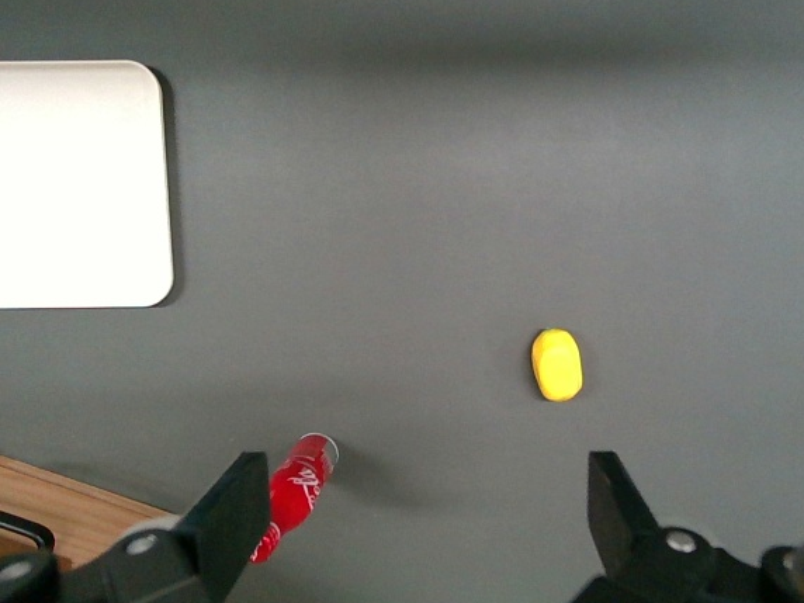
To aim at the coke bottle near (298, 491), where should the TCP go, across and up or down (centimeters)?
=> left by 14, down by 20
